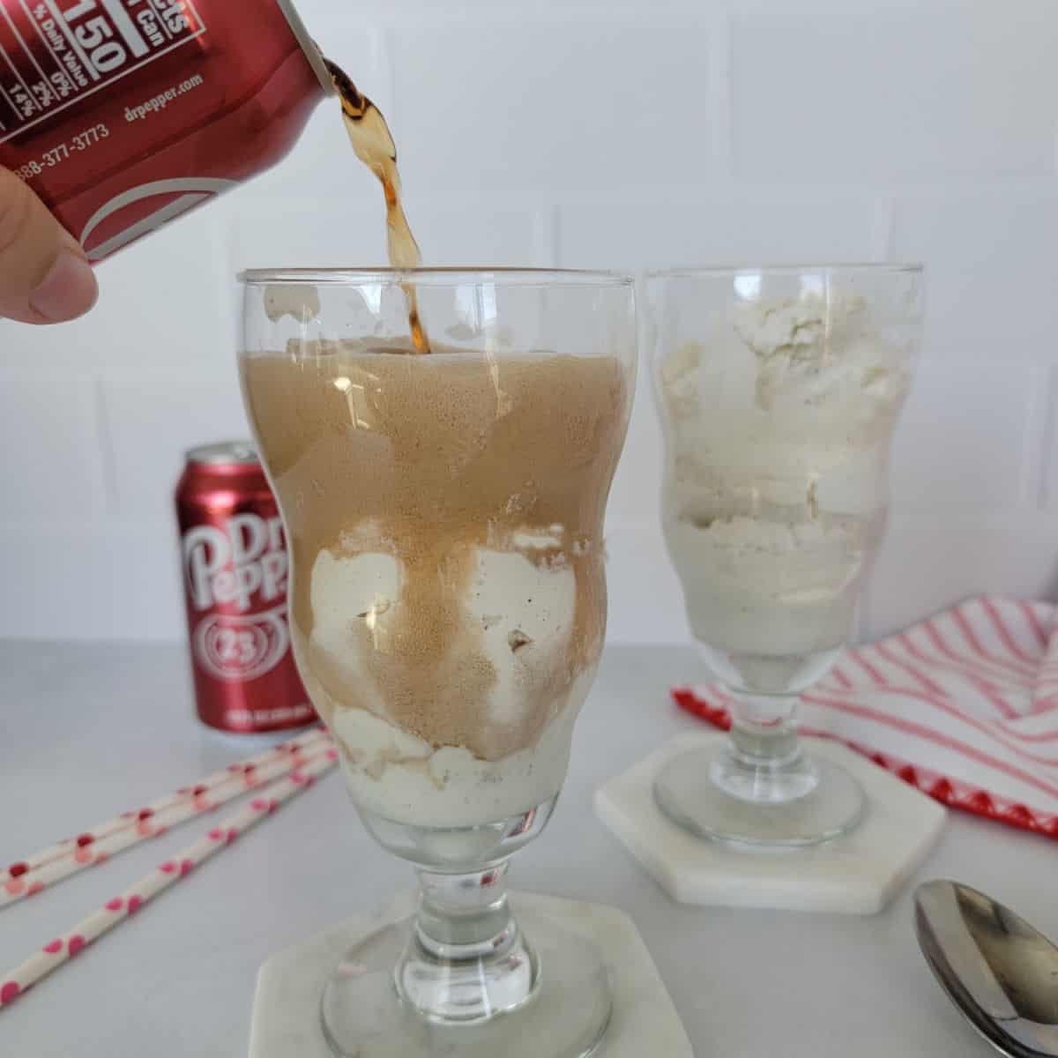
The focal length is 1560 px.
Input: The soda can at 237,593: how long (millimetres)?
Output: 104 millimetres
Input: For the soda can at 237,593 and the tall footed glass at 776,514, which is farther from the camera?
Output: the soda can
Input: What's the physical length of the hexagon marble coaster at 778,869 (millimetres)?
Output: 101 millimetres
Input: Need depth of the glass stem at 466,948 from the camera. Use millimetres.
Output: 415 millimetres
Input: I need the length of the glass rim at 433,275. Use millimetres.
Output: 92 millimetres
Input: Identify whichever of the glass rim at 433,275 and the glass base at 760,800 lies farther from the camera.
Output: the glass base
